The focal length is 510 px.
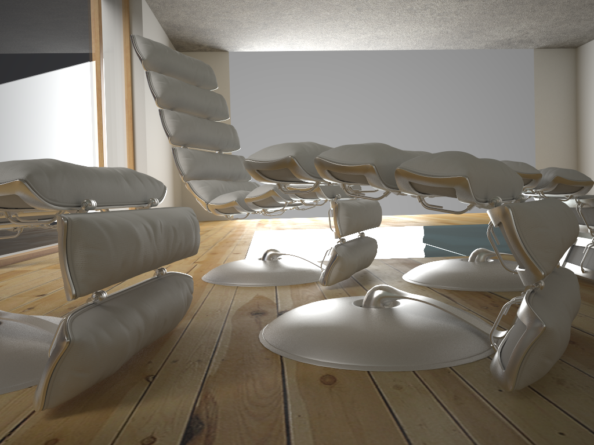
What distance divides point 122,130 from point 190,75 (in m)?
3.01

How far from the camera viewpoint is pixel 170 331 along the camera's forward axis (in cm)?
116

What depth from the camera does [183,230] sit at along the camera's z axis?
1111mm

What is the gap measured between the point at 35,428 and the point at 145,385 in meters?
0.19

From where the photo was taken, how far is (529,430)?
2.24 ft

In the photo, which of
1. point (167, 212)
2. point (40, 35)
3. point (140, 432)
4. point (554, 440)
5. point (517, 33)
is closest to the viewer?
point (554, 440)

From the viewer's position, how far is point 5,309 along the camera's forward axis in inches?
61.2

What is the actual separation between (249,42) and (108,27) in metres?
2.70

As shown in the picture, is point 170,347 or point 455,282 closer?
point 170,347

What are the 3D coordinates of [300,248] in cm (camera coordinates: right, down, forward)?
(2, 25, 313)

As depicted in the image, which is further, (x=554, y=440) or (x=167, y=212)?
(x=167, y=212)

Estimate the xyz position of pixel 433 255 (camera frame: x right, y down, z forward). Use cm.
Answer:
(70, 25, 264)

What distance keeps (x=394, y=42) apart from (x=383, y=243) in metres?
4.73

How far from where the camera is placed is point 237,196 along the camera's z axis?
1876 mm

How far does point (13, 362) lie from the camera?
924mm

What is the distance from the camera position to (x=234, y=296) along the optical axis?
1.66 metres

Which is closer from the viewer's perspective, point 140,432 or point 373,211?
point 140,432

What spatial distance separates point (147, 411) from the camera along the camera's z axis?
777mm

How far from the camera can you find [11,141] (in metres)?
2.81

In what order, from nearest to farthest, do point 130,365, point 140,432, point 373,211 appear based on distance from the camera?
point 140,432, point 130,365, point 373,211

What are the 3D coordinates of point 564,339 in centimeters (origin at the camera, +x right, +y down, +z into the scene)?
(43, 21, 82)

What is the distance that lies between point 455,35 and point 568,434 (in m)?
7.07

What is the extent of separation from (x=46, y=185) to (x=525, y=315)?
2.52ft
